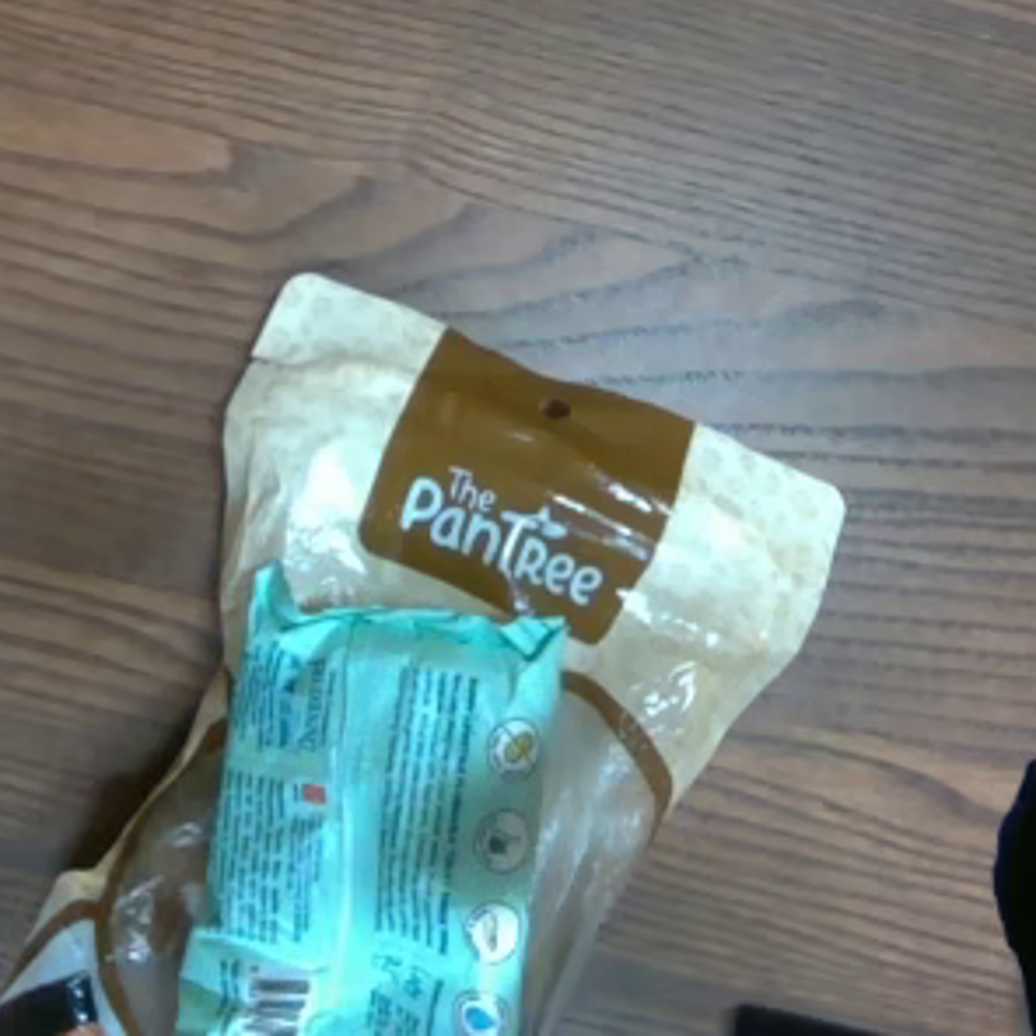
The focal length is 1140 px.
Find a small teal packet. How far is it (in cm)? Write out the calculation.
Position in the image: (365, 929)
Edge pixels: (222, 800), (535, 834)
Span in pixels = √((535 - 222)² + (834 - 800)²) = 315 px
Actual span ≈ 6.9 cm
Distance = focal length × actual span / span in pixels = 1140 × 6.9 / 315 = 25.0 cm
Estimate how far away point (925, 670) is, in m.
0.313
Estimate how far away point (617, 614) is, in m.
0.277
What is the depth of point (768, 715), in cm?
31.0
